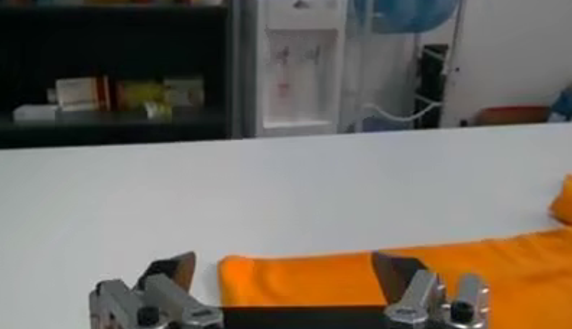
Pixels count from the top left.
Let me know the depth of the point at 124,205. The camera is 1.5 feet from the point at 124,205.
What's the depth of the point at 491,117 in this frame? Somewhere near 7.3 feet.
I'd like the distance from the camera to the point at 217,150. 1.9 feet or so.
